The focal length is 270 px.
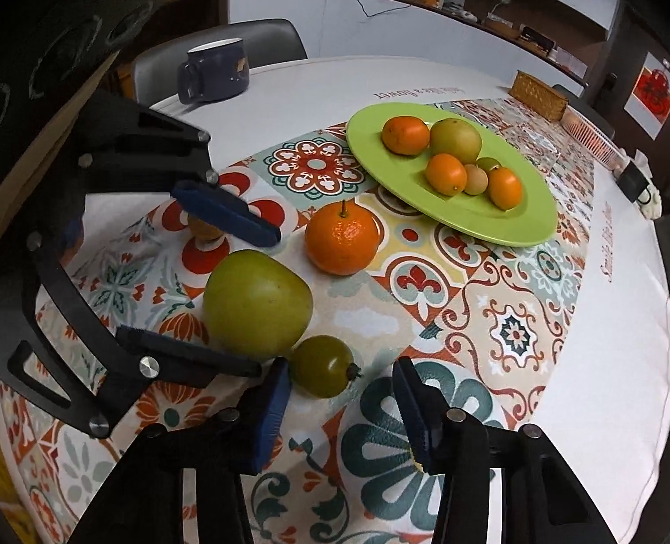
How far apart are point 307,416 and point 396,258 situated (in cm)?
10.7

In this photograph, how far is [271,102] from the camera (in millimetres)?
289

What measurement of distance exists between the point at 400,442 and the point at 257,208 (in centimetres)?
17.0

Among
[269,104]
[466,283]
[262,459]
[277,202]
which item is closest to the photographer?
[262,459]

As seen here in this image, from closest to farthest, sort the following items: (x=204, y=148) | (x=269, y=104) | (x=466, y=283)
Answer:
(x=204, y=148) → (x=466, y=283) → (x=269, y=104)

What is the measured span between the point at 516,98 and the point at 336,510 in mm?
940

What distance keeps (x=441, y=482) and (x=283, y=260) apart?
0.500 feet

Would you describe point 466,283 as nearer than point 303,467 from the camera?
No

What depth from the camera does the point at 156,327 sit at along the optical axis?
130 millimetres

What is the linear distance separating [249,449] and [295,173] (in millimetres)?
194

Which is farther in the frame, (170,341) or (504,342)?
(504,342)

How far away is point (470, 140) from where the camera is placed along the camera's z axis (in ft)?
0.623

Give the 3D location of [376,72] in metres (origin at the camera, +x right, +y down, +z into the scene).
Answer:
(0.075, -0.388, 0.413)

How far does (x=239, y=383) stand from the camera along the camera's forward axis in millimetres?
120

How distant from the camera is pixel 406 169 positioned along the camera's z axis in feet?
0.700

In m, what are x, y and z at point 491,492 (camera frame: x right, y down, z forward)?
(0.085, 0.119, 0.092)

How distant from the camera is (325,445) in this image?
0.107m

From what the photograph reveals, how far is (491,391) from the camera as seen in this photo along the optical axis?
0.125 metres

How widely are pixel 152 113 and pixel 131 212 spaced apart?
119 mm

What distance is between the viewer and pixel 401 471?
0.101m

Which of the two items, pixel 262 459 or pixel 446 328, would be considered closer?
pixel 262 459

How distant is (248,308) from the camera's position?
0.098m

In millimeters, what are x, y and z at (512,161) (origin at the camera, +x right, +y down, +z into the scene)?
(199, -130, 241)
